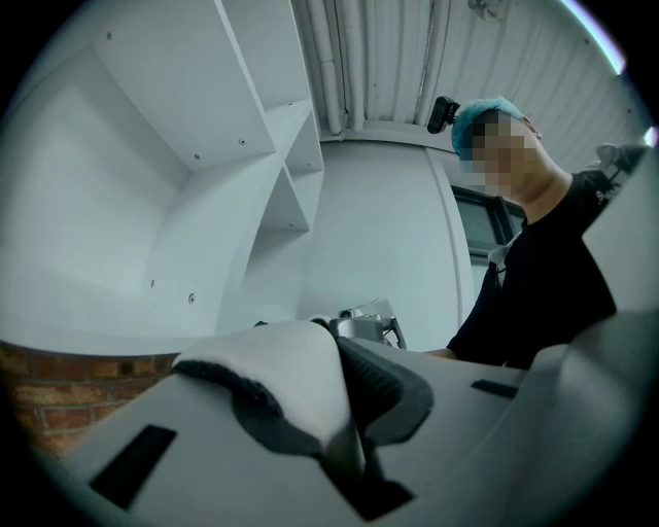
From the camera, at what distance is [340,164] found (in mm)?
1086

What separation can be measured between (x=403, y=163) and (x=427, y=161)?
0.248m

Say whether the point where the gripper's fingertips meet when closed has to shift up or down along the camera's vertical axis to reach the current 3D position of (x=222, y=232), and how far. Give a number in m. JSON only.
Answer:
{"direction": "up", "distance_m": 0.097}

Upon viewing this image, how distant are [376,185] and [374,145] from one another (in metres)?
0.529

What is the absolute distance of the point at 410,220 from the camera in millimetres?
858

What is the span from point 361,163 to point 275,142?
1.062 metres

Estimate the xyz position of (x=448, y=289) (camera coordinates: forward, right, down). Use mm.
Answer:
(703, 629, 144)

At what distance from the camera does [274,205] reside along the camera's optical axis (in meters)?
0.396

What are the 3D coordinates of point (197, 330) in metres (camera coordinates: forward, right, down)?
(0.149, -0.164, 0.085)

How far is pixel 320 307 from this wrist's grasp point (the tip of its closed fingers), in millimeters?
666

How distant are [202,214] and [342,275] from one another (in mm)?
660

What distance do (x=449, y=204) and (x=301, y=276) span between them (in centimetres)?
106.8

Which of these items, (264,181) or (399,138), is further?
(399,138)

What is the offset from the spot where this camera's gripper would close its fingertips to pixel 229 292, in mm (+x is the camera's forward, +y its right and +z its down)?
(64, -134, -15)

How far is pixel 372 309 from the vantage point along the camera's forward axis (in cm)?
22.5

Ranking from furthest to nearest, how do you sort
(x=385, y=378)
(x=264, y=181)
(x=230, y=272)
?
(x=264, y=181) > (x=230, y=272) > (x=385, y=378)

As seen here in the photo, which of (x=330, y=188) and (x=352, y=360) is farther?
(x=330, y=188)

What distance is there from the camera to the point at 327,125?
0.914 m

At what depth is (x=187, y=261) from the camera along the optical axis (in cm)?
18.5

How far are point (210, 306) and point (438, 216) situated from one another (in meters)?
1.137

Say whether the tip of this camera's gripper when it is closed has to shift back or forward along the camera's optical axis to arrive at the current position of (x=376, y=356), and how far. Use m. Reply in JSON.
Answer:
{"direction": "back", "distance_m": 0.035}

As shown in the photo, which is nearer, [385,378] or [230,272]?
[385,378]

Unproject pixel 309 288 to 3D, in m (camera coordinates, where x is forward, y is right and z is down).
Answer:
(0.790, -0.104, 0.135)

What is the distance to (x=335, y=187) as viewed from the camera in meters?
1.002

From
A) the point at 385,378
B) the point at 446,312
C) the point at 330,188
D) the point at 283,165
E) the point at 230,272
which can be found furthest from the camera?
the point at 330,188

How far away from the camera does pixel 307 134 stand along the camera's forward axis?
0.450 metres

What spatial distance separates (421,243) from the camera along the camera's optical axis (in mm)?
802
